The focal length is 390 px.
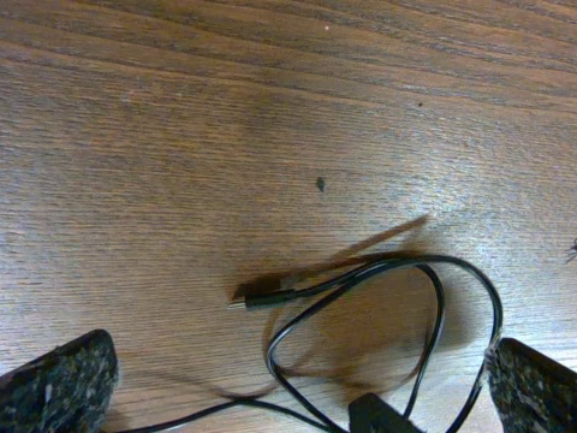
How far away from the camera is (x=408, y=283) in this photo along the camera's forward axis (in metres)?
0.184

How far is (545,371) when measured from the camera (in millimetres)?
74

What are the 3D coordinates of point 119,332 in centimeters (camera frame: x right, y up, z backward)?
(-6.8, -4.7, -16.2)

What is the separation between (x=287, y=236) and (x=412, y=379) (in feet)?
0.442

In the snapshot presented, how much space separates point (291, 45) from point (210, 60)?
2.5cm

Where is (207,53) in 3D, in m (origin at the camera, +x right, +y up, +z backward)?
(-0.024, 0.048, -0.117)

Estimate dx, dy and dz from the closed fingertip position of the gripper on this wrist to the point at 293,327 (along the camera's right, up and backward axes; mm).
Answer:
(-2, -18, -86)

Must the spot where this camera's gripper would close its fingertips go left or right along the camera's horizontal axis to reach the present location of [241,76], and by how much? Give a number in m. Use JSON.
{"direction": "left", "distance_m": 0.020}

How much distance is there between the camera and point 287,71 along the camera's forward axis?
12.4 centimetres

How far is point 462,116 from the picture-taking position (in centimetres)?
14.5

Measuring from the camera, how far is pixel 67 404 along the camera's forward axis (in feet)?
0.258

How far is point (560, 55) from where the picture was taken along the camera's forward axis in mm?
141

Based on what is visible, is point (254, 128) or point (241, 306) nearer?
point (254, 128)

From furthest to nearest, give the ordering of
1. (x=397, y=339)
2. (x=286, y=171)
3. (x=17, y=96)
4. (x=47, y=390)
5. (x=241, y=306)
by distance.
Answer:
(x=397, y=339) → (x=241, y=306) → (x=286, y=171) → (x=17, y=96) → (x=47, y=390)

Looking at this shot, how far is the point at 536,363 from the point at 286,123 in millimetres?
98

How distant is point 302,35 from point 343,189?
0.187ft

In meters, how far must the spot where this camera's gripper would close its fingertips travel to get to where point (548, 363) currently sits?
0.052

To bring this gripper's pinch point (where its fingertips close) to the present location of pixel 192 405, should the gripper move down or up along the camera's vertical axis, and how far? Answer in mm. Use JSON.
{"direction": "down", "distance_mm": 59}

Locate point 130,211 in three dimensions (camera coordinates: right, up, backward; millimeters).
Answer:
(-54, 2, -136)

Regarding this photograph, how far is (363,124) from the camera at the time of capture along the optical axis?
138 millimetres

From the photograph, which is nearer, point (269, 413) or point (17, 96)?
point (17, 96)

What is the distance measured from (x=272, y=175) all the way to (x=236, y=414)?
0.136 m

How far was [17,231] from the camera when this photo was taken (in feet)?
0.433

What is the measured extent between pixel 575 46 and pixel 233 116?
5.14 inches

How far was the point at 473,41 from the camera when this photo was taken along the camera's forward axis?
131 millimetres

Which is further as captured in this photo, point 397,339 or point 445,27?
point 397,339

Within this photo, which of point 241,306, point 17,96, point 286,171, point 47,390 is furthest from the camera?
point 241,306
